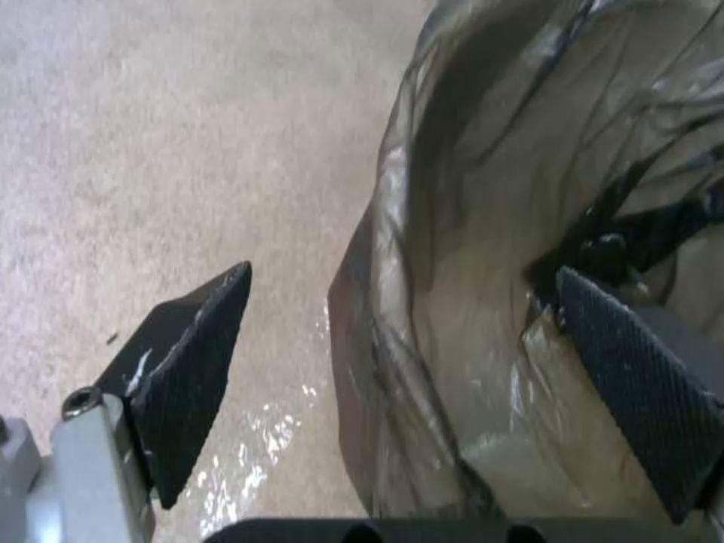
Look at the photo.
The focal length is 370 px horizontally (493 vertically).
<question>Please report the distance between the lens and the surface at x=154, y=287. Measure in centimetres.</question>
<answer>36.5</answer>
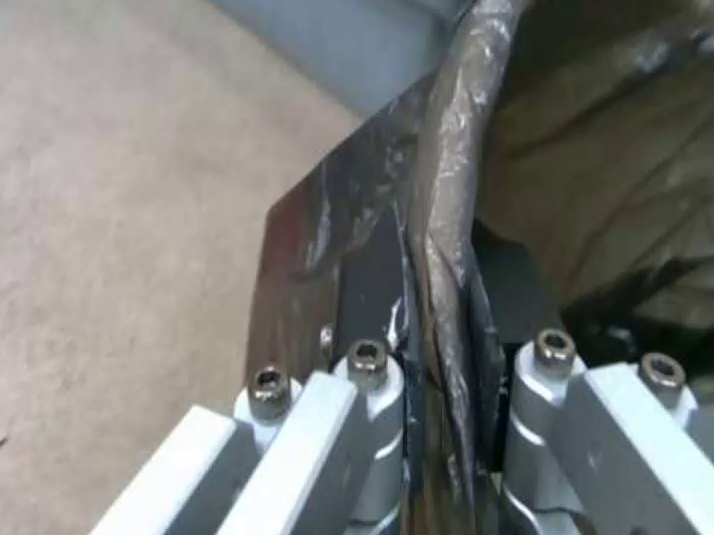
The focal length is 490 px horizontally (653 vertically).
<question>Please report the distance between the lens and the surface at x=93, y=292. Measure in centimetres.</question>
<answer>50.7</answer>
